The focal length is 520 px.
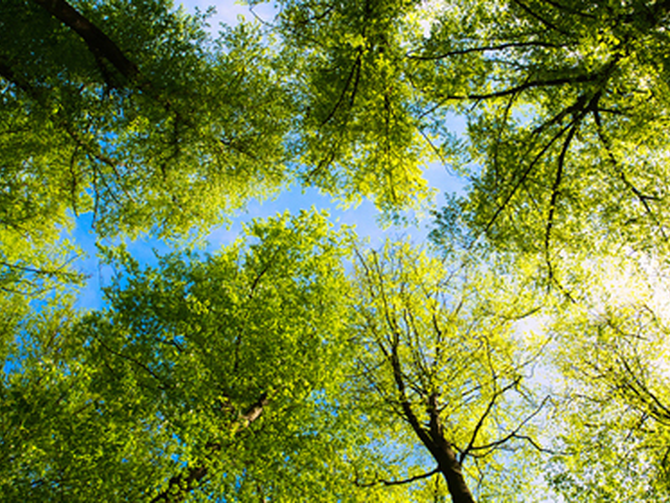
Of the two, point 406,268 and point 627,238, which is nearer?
point 627,238

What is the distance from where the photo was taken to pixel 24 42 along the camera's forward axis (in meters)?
10.6

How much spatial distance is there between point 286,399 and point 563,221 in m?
6.13

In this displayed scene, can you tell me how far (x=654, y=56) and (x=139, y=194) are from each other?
1163 centimetres

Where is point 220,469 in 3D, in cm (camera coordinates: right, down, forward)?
(-168, 347, 881)

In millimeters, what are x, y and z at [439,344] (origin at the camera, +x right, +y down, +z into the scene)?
(2496, 2143, 11715)

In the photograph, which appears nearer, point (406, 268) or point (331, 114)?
point (331, 114)

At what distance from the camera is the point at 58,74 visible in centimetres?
1138

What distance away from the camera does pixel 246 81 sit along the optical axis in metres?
11.7

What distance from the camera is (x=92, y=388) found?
38.0ft

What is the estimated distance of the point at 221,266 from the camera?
12357mm

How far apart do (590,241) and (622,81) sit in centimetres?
352

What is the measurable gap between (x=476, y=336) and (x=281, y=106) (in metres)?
6.87

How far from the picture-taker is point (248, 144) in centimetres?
1197

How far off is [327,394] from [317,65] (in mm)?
6104

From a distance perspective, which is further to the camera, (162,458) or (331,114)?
(162,458)

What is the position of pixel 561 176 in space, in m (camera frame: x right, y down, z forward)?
(4.29, -1.41, 9.04)

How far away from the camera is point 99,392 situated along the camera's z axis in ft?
36.0

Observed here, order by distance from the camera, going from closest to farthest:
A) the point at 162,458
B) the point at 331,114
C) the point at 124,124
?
the point at 331,114
the point at 162,458
the point at 124,124

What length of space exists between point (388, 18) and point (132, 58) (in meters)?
5.79

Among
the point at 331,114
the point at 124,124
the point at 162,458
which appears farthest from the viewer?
the point at 124,124

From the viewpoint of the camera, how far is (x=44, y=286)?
12.4 m

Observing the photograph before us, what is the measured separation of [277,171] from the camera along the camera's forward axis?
1233 centimetres
